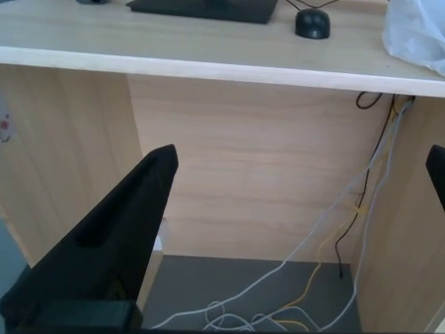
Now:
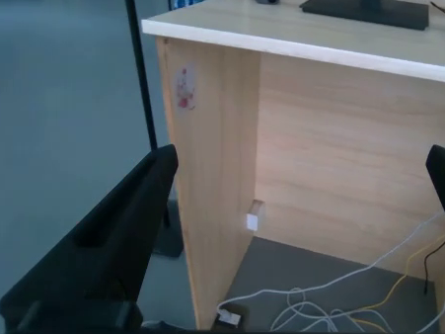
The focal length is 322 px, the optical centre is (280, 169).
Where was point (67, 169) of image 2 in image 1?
out of view
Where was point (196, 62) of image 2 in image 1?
[4, 83]
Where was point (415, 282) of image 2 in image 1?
[330, 267]
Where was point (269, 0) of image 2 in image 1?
out of view
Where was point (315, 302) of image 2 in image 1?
[235, 313]
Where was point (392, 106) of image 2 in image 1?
[272, 101]
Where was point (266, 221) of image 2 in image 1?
[172, 237]
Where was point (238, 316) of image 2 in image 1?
out of view
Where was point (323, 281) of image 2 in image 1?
[241, 287]
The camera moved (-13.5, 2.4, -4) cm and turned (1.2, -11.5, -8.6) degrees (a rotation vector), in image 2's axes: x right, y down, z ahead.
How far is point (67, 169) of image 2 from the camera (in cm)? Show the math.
Same point in image 1: out of view, so can't triangulate
Depth ~ 174.7 cm
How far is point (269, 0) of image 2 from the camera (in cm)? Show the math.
Same point in image 1: out of view, so can't triangulate
Depth ~ 61.2 cm
